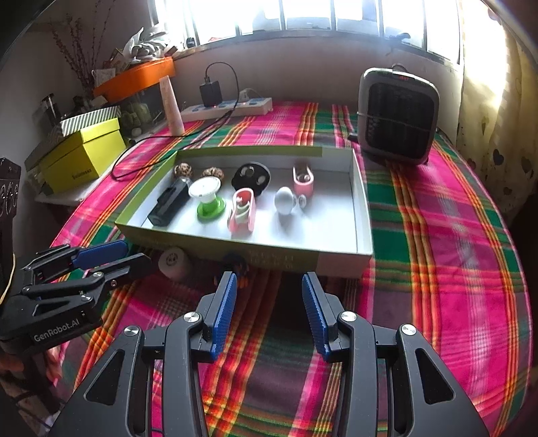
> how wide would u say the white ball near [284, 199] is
2.1 centimetres
